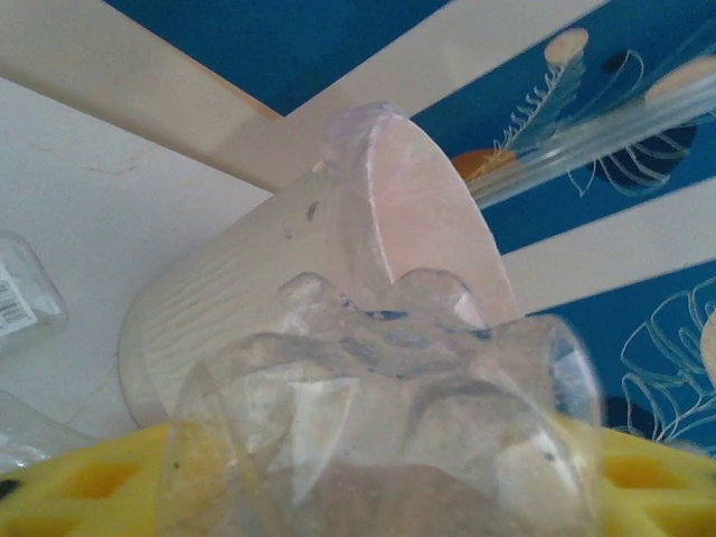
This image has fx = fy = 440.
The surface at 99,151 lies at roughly 17.9 inches from the camera.
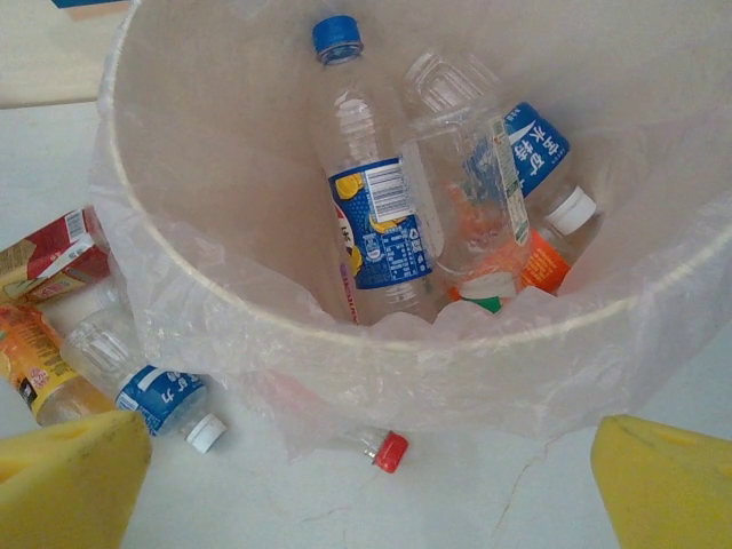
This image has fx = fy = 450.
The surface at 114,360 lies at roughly 15.5 inches from the camera.
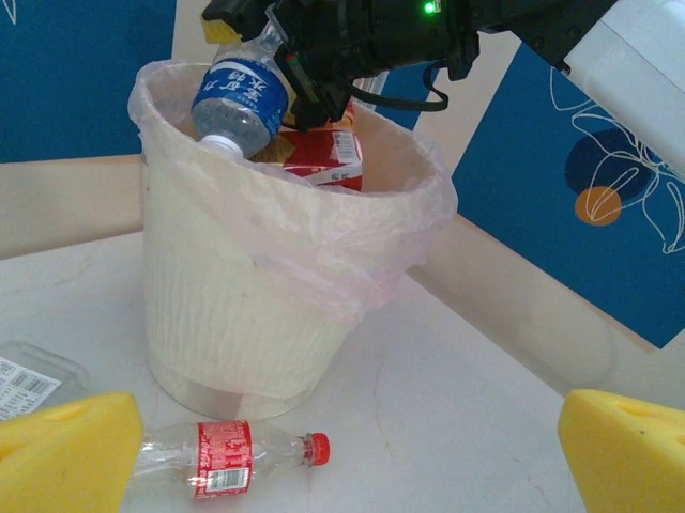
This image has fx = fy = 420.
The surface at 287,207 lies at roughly 10.4 inches from the camera.
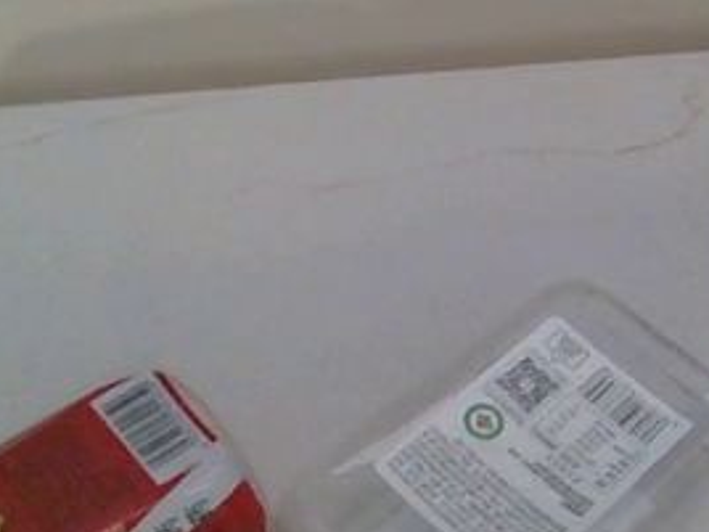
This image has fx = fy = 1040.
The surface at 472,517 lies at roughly 11.7 inches from the camera.
